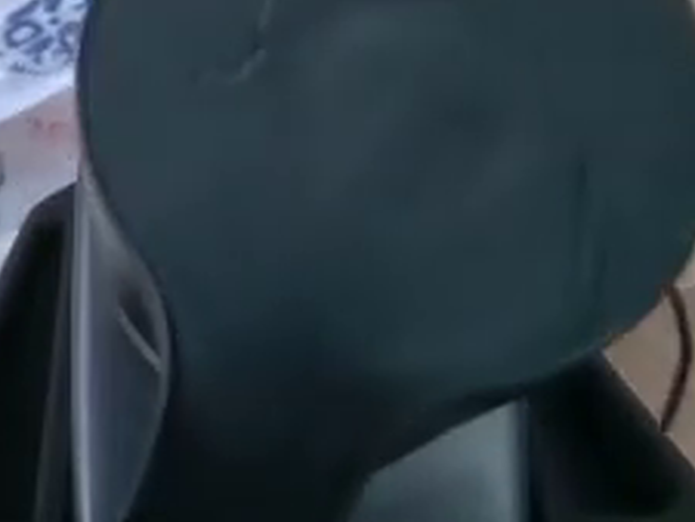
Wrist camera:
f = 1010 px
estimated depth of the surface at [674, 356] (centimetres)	47.2
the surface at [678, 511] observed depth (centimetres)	8.5
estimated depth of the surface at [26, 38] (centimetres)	36.4
